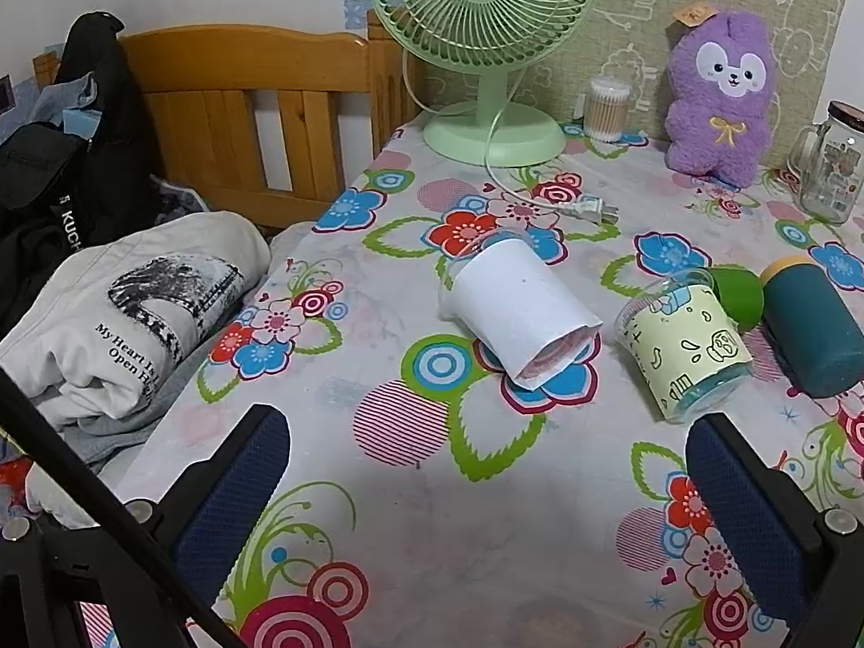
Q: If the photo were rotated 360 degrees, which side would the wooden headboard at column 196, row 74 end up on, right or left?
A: left
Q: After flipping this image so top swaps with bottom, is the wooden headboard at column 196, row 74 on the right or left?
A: left
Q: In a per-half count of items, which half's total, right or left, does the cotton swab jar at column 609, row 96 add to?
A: right
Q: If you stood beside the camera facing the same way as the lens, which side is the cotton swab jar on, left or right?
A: right
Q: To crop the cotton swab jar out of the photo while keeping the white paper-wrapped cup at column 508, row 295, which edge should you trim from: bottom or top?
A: top
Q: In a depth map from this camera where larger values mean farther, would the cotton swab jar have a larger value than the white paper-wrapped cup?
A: yes
